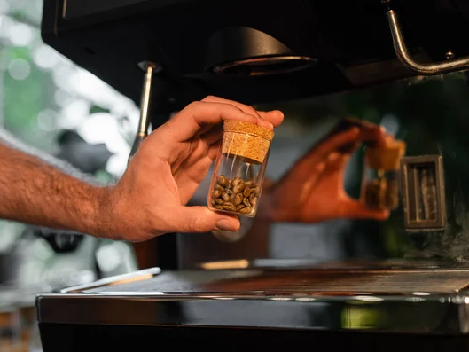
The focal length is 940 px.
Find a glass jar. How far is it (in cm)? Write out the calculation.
Position in the image: (239, 168)
Edge pixels: (230, 213), (250, 123)
Apparent size = √((250 − 230)² + (213 − 123)²) = 92 px
True size ≈ 7.2 cm
Depth = focal length × true size / apparent size = 940 × 7.2 / 92 = 73.6 cm
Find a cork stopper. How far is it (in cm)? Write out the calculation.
Position in the image: (246, 141)
Edge pixels: (223, 133), (268, 148)
Apparent size = √((268 − 223)² + (148 − 133)²) = 47 px
True size ≈ 3.6 cm
Depth = focal length × true size / apparent size = 940 × 3.6 / 47 = 72.0 cm
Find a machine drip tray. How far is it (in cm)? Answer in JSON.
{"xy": [293, 284], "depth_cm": 75.1}
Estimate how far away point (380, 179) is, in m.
0.891
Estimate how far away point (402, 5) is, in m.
0.754
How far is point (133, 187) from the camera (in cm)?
77.5
